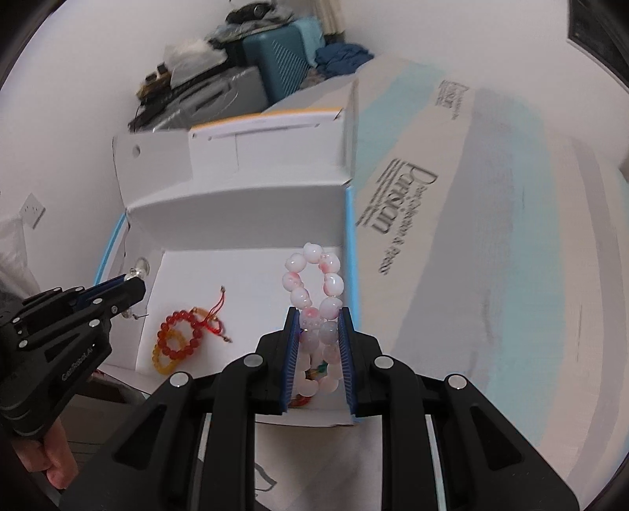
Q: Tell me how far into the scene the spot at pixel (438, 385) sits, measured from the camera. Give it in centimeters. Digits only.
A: 6.6
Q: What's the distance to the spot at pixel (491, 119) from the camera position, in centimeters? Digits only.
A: 53.3
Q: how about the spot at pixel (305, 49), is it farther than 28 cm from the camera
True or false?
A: true
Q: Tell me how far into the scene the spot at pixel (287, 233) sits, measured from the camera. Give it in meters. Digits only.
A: 0.331
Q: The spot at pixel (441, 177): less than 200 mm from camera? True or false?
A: false
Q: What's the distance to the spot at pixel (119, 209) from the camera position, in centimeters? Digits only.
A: 27.0
